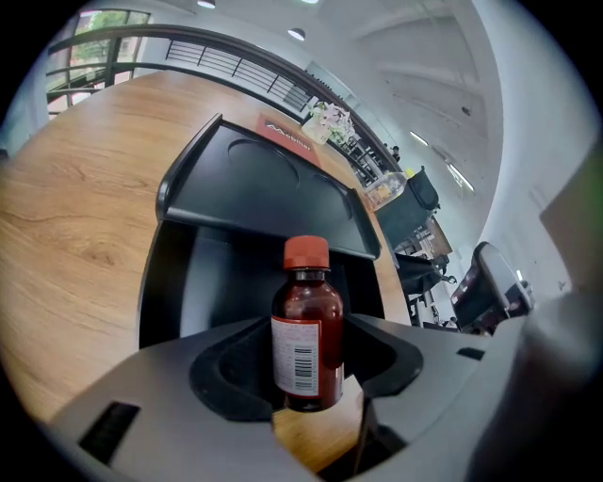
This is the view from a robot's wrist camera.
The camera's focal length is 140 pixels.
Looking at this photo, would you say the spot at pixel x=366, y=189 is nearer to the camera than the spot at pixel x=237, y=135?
Nope.
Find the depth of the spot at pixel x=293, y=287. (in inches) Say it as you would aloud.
Three inches.
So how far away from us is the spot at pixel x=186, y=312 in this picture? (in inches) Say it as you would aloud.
Four inches.
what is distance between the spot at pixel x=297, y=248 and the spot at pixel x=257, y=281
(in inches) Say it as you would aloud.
Three inches.
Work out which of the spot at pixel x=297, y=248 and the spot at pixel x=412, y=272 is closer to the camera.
The spot at pixel x=297, y=248.
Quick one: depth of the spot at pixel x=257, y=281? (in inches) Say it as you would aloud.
Six inches.
